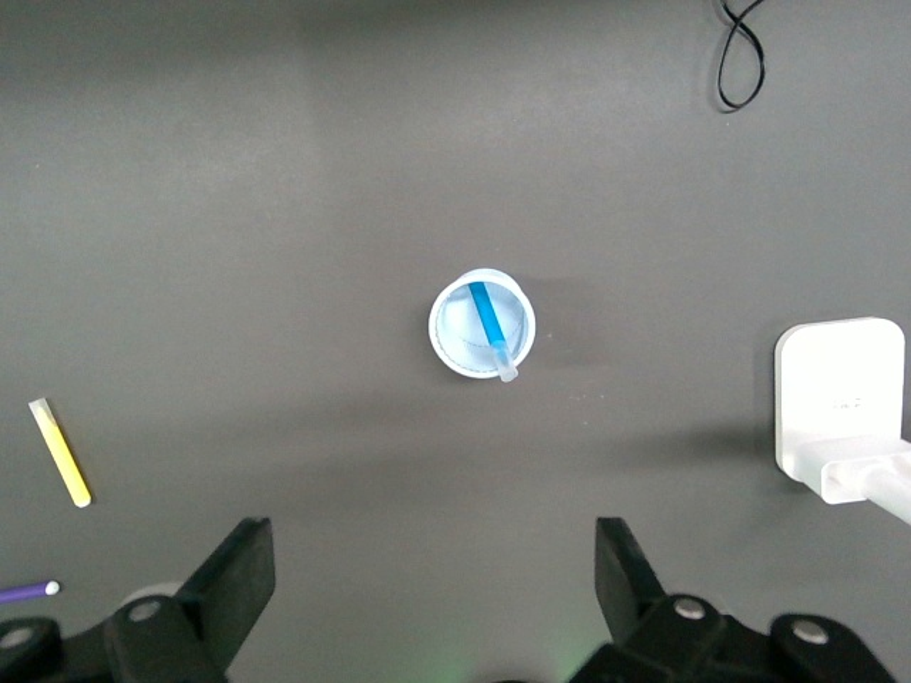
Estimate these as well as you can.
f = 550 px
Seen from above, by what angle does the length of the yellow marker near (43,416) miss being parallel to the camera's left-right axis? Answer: 72°.
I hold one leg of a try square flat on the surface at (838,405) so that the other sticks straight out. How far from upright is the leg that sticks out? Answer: 2°.
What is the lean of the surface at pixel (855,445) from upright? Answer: 1°.
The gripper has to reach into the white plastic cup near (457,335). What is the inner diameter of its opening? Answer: 8 cm.
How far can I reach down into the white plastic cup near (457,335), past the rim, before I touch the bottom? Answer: 9 cm.
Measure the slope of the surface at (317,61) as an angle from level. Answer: 0°.
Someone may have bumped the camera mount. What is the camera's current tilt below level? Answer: 76°.
